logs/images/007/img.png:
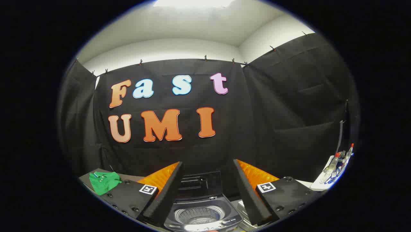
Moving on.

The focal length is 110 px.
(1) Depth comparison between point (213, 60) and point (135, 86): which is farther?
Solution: Point (213, 60)
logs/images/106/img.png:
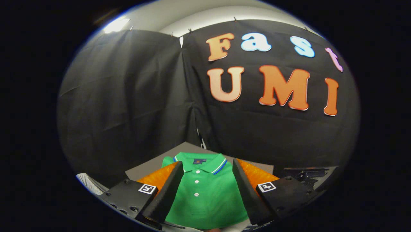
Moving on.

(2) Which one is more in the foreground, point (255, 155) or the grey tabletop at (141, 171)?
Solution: The grey tabletop at (141, 171)
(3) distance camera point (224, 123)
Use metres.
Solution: Approx. 1.011 m
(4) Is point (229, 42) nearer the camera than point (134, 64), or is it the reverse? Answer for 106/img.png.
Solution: Point (134, 64)
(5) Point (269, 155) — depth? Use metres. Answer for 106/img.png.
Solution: Approx. 0.773 m
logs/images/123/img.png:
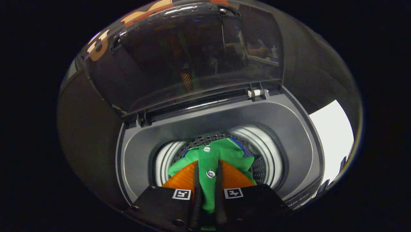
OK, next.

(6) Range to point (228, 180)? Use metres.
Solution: Approx. 0.090 m
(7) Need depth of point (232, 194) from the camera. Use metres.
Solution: Approx. 0.059 m
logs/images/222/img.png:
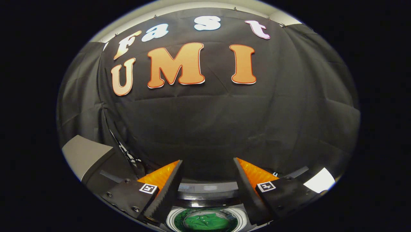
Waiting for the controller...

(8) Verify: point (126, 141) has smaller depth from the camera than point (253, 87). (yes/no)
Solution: No
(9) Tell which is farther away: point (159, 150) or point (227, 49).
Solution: Point (159, 150)
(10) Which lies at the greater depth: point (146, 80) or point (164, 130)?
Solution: Point (164, 130)
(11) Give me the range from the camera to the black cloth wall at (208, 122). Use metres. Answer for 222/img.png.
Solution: Approx. 0.645 m
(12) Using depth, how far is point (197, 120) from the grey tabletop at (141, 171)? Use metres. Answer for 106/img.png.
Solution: Approx. 0.965 m
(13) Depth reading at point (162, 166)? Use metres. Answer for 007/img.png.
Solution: Approx. 0.869 m
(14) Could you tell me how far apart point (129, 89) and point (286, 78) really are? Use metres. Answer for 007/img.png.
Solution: Approx. 1.643 m
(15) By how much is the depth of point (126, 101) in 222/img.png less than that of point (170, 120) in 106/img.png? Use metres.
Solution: 0.285 m
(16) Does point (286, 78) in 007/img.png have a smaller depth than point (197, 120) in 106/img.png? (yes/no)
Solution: Yes
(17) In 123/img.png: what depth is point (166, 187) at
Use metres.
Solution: Approx. 0.066 m
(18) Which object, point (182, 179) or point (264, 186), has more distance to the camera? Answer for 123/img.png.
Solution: Point (182, 179)
